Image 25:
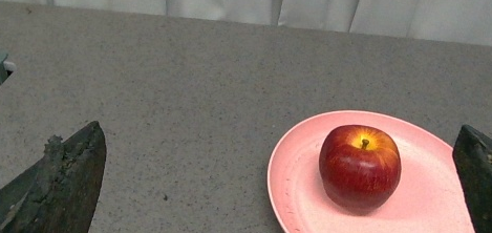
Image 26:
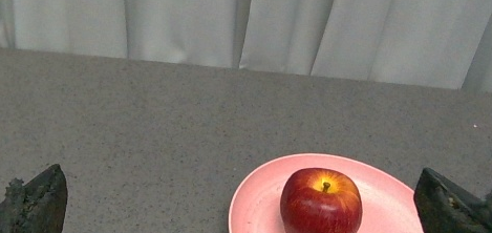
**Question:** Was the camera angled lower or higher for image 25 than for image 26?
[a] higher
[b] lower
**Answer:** [b]

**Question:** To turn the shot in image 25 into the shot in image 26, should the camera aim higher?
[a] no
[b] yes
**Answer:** [b]

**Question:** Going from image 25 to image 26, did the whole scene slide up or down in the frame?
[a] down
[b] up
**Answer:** [a]

